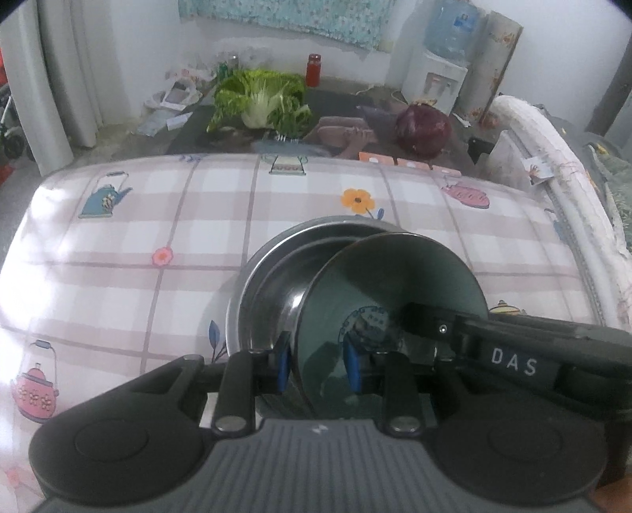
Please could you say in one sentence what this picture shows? It shows a black gripper holding a round, dish-like item near a metal bowl on a table covered with a checked cloth, with vegetables in the background.
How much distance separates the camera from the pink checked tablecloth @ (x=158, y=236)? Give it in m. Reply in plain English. Depth: 0.248 m.
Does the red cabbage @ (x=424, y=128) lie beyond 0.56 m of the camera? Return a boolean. false
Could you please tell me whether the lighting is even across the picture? No, the left side is noticeably brighter, with a washed-out glare there.
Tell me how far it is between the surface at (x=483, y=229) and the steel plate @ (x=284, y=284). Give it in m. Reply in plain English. Estimated: 0.251 m.
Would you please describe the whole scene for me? A black gripper marked "DAS" reaches over a table with a checked cloth, holding a round, greenish-grey dish-like item by a shiny metal bowl. Beyond the table are a leafy green vegetable, a dark purple round vegetable and a red jar on a dark surface. Further back there are pale walls, a patterned blue-green curtain and a large water bottle on a white stand.
